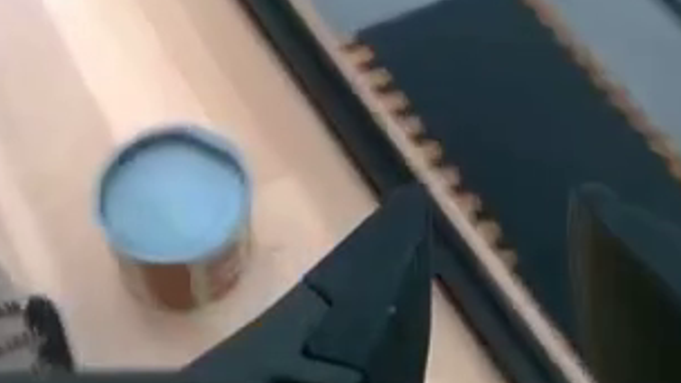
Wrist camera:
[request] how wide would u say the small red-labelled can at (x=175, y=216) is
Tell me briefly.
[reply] Close to 60 millimeters.
